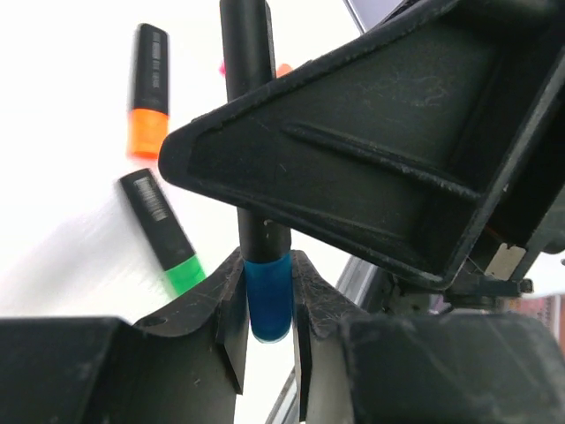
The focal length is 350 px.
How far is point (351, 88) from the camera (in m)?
0.077
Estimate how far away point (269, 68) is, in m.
0.089
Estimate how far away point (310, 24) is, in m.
0.408
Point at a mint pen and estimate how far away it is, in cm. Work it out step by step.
Position in the image: (173, 251)
Opposite edges: (146, 238), (177, 222)
Size in pixels = sqrt((177 - 146)^2 + (238 - 222)^2) = 35 px
Physical size: about 2.4 cm
Depth = focal length * physical size / size in pixels = 350 * 2.4 / 35 = 24.0 cm
